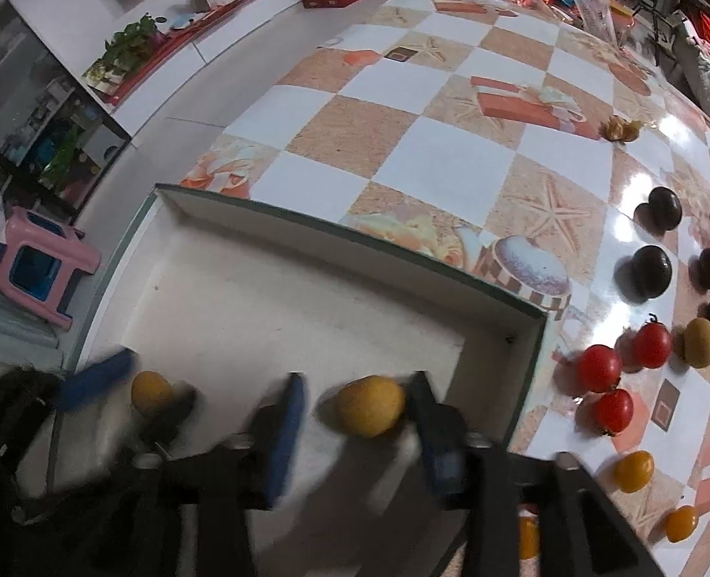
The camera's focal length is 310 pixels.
- Identify the one closer to the camera: the yellow fruit at pixel <370, 405> or the point at <122, 127>.
- Looks like the yellow fruit at pixel <370, 405>.
